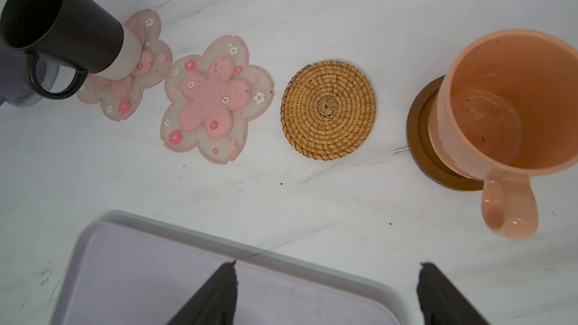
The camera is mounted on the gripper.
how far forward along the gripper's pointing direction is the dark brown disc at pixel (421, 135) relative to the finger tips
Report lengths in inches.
Something like 6.7 in.
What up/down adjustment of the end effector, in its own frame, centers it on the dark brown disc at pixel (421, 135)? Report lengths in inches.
It's 1.2 in down.
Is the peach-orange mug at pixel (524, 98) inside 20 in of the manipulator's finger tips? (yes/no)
Yes.
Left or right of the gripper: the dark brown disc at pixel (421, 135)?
I'd say right.
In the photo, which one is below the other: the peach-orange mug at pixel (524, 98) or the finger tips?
In the photo, the finger tips are below the peach-orange mug at pixel (524, 98).
